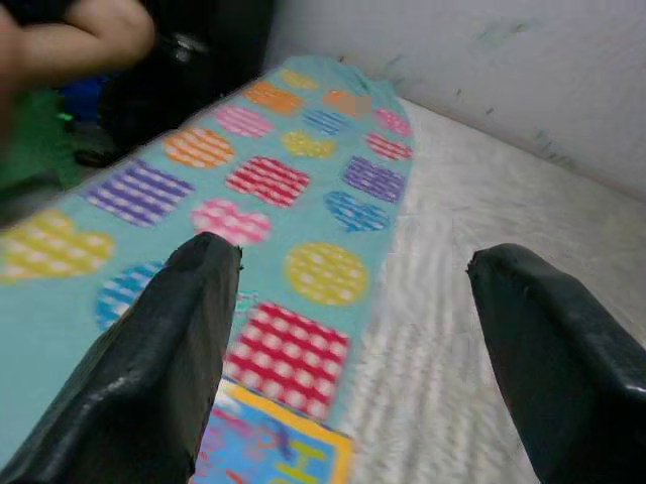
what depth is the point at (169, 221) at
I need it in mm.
641
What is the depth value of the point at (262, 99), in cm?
104.5
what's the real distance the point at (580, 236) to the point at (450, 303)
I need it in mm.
556
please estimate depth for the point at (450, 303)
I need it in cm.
68.7
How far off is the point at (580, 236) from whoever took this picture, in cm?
102.0
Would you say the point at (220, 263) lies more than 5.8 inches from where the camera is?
Nope.
